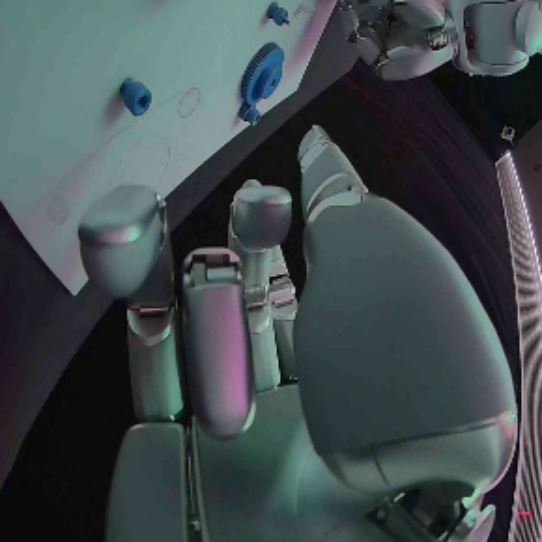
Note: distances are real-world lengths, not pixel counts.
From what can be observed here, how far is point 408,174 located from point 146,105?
1.31 m

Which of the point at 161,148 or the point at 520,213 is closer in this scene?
the point at 161,148

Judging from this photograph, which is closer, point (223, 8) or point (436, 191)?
point (223, 8)

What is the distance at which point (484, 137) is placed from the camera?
1875mm

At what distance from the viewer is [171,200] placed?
10.93 inches

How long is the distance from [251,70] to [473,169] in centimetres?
222.9

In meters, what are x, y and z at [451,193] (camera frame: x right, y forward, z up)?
(1.100, 1.250, 0.367)

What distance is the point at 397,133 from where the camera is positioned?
1.22 metres

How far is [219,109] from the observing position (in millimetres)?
231

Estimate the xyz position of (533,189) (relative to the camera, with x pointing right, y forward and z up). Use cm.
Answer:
(241.4, 143.9, 54.7)

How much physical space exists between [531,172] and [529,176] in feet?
0.18

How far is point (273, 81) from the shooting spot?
0.25 m

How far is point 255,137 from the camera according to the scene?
389mm

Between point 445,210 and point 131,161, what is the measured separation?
4.820 ft

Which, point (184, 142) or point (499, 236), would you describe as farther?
point (499, 236)

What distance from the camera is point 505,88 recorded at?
5.197 ft

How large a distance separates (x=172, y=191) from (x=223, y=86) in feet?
0.36

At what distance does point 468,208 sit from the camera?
4.194 ft

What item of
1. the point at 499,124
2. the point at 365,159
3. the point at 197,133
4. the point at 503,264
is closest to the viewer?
the point at 197,133

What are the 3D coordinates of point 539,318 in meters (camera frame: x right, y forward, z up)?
(1.675, 1.005, -0.316)

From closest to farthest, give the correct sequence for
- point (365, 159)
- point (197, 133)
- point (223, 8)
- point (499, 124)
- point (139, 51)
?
point (139, 51)
point (223, 8)
point (197, 133)
point (365, 159)
point (499, 124)

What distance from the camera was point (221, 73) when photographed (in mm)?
192

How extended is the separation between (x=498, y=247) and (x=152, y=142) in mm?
2005
